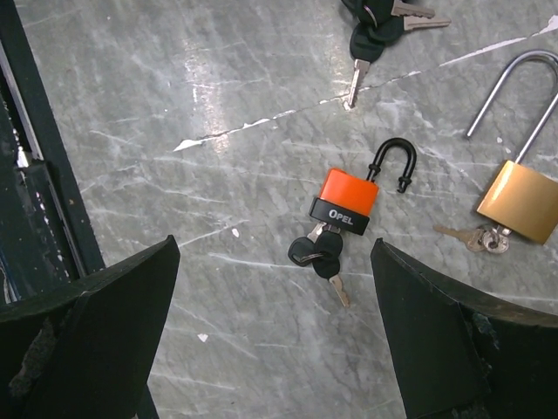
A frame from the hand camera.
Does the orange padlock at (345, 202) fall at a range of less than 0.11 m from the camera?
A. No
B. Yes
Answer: A
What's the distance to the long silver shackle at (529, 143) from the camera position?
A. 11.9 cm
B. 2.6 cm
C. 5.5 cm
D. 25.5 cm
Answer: D
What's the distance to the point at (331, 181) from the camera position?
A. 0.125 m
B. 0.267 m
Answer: B
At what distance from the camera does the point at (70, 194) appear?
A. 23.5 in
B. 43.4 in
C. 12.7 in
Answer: C
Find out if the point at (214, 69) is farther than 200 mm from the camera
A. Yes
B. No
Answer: A
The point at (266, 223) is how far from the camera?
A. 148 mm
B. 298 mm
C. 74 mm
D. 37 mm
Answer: B
